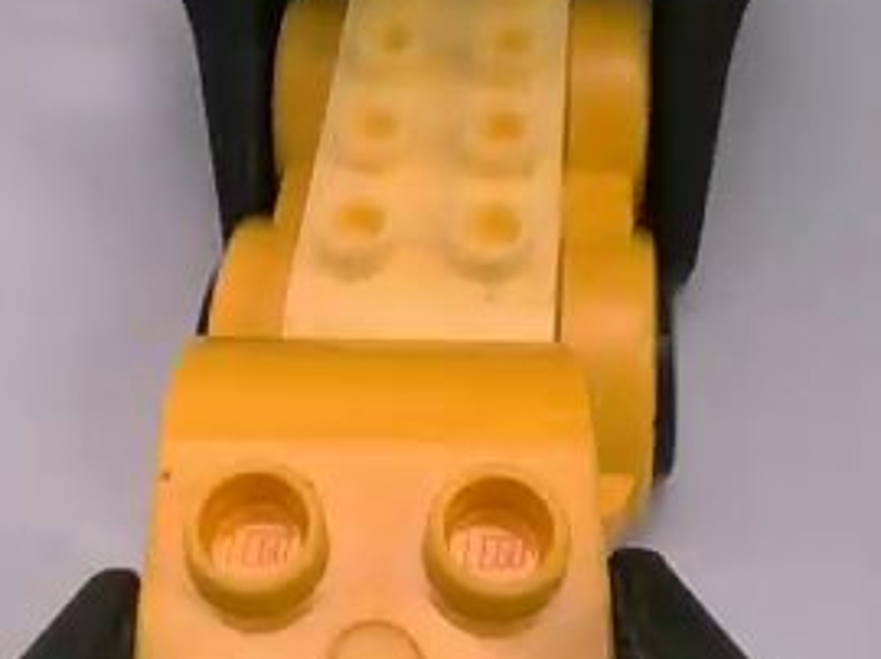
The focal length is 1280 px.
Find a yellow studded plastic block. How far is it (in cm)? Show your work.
Position in the image: (429, 233)
Edge pixels: (319, 135), (563, 146)
Size in the image = sqrt((563 - 319)**2 + (146 - 135)**2) = 244 px
True size ~ 3.1 cm
Depth = focal length * true size / size in the image = 1280 * 3.1 / 244 = 16.3 cm
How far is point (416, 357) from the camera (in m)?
0.101
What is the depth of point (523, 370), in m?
0.099
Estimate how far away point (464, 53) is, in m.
0.170
